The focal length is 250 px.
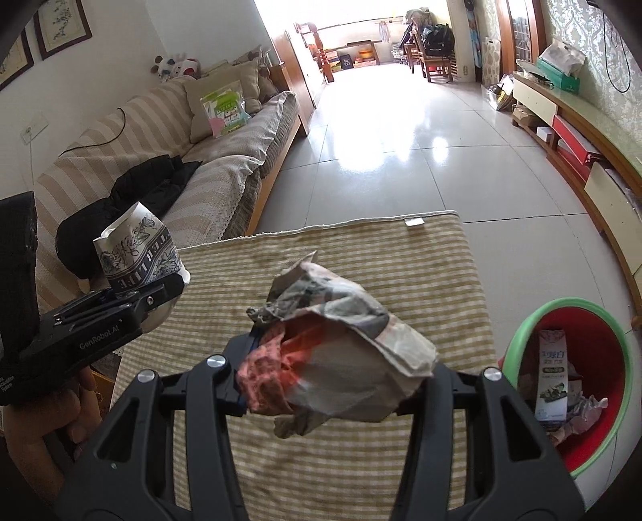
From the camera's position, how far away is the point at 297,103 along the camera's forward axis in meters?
1.388

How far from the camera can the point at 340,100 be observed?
2.082 metres

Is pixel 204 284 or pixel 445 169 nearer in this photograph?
pixel 204 284

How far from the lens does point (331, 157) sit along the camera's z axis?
1.360 meters

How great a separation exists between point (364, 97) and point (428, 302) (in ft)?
7.768

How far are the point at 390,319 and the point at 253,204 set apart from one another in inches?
31.76

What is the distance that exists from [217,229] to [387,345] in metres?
0.661

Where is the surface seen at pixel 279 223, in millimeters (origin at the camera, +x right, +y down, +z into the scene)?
(-180, -130, 1110)

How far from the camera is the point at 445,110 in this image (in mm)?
1458

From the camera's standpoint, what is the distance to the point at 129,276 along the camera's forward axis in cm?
13.3

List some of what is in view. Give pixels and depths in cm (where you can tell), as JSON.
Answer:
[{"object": "carton", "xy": [551, 376]}, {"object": "striped cloth", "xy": [360, 461], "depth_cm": 15.7}]

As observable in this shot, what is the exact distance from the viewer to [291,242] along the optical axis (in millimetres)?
352

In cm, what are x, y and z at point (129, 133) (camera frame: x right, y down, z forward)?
(-88.7, -55.1, 79.7)

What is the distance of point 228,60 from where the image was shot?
1302 mm

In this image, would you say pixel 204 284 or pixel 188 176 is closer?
pixel 204 284

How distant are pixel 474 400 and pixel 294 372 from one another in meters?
0.063

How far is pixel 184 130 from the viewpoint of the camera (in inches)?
45.18

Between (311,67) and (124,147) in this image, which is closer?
(124,147)
